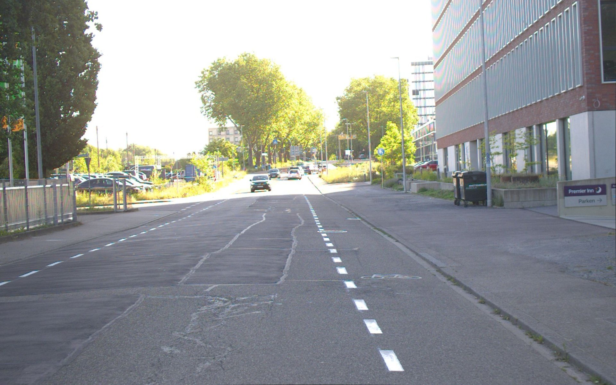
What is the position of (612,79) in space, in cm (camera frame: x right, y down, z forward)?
(1056, -373, 3787)

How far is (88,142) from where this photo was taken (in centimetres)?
5417

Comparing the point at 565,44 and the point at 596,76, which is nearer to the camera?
the point at 596,76

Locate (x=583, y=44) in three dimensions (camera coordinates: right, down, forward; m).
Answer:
(10.01, -5.16, 39.58)

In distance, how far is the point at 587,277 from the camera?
1468 cm

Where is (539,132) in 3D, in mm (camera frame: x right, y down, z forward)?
(10908, -2594, 51310)

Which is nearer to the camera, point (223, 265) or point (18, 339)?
point (18, 339)

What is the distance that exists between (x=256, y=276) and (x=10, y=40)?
15.1 metres

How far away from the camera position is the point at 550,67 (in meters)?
46.6

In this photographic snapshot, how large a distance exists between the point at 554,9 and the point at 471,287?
107 feet

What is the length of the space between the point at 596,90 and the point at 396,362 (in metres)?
30.9

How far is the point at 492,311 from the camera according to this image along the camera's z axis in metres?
12.3

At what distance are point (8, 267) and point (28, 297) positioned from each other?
21.5 feet

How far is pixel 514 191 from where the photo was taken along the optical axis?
38.4 metres

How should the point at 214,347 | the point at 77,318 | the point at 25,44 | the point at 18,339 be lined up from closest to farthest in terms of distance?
1. the point at 214,347
2. the point at 18,339
3. the point at 77,318
4. the point at 25,44

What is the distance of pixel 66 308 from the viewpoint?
12663 mm

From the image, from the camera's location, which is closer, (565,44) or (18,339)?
(18,339)

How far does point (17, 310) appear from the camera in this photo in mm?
12882

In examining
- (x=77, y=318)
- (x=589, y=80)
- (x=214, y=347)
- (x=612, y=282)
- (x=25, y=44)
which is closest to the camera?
(x=214, y=347)

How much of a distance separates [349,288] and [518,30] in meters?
43.0

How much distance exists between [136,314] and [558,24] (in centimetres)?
3566

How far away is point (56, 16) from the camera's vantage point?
88.9ft

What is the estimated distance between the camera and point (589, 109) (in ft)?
129
